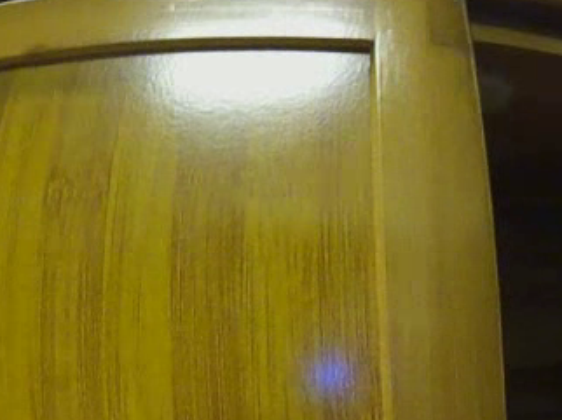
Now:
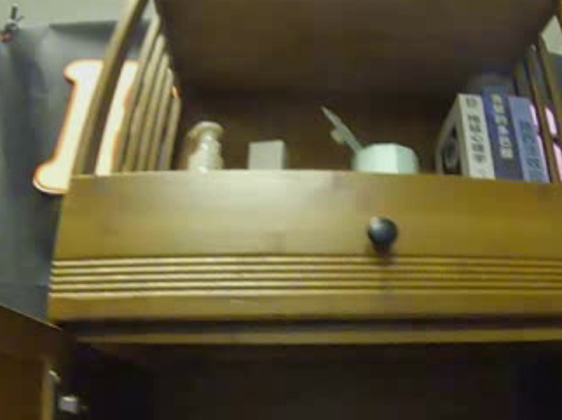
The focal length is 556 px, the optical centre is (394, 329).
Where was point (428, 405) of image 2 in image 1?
hidden
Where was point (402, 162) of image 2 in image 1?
out of view
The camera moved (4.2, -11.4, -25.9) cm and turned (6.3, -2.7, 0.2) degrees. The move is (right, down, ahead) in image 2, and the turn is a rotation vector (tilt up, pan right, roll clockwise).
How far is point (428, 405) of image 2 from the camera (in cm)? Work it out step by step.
In image 1: hidden, so can't triangulate
Estimated depth ≈ 76.7 cm
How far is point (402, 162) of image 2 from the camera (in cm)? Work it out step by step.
In image 1: out of view, so can't triangulate
Estimated depth ≈ 65.3 cm
